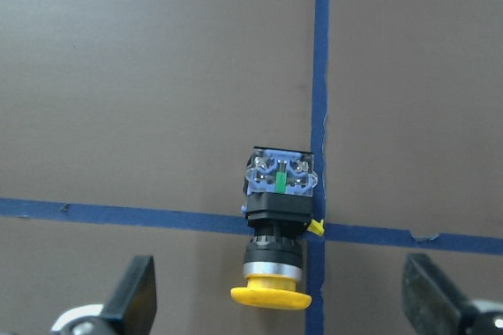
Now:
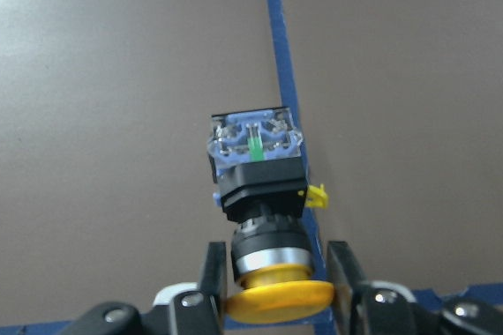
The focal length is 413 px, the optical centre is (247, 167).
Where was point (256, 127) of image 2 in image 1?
[285, 164]
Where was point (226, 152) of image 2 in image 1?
[258, 179]
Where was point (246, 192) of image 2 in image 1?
[266, 215]
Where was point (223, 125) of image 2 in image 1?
[261, 156]
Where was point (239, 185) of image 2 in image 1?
[262, 208]
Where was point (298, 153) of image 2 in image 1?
[311, 194]
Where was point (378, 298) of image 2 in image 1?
on the gripper
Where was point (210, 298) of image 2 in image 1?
on the gripper
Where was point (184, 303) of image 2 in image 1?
on the gripper
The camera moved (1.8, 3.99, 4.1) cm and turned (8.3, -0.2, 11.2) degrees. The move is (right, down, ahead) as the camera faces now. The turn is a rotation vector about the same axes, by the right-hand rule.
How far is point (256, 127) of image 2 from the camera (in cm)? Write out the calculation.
Match in image 1: (285, 164)
Lens distortion: small
Corrected for the turn = (285, 164) rotated by (-8.3, 0.2, -11.2) degrees = (291, 216)
Disparity in y = 216 - 127 = 89 px
Pixels from centre = 216 - 167 = 49 px
Depth = (focal length · move down - pixels from centre · move ahead) / disparity = (413 · 3.99 - 49 · 4.1) / 89 = (1647.87 - 200.9) / 89 = 1446.97 / 89 = 16.3 cm
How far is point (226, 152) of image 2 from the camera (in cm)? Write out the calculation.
Match in image 1: (258, 179)
Lens distortion: small
Corrected for the turn = (258, 179) rotated by (-8.3, 0.2, -11.2) degrees = (268, 237)
Disparity in y = 237 - 152 = 85 px
Pixels from centre = 237 - 167 = 70 px
Depth = (focal length · move down - pixels from centre · move ahead) / disparity = (413 · 3.99 - 70 · 4.1) / 85 = (1647.87 - 287) / 85 = 1360.87 / 85 = 16.0 cm
